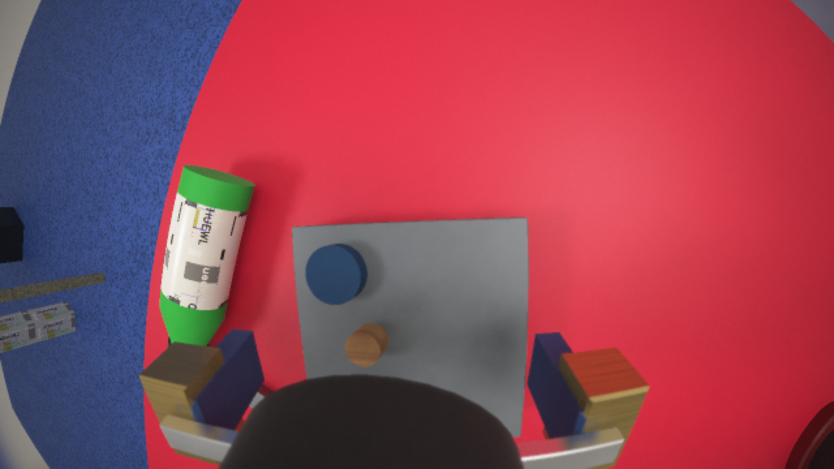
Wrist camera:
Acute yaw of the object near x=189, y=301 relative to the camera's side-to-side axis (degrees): 70
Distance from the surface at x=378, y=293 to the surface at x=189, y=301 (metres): 0.11
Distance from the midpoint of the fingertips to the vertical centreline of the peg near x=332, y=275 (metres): 0.04
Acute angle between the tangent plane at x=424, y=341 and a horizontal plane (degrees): 0
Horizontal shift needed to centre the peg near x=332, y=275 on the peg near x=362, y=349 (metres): 0.04
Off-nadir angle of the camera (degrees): 11
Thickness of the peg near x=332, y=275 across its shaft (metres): 0.03
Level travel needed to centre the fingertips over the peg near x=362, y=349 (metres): 0.02
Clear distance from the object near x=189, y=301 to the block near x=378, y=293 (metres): 0.04
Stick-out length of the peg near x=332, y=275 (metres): 0.01
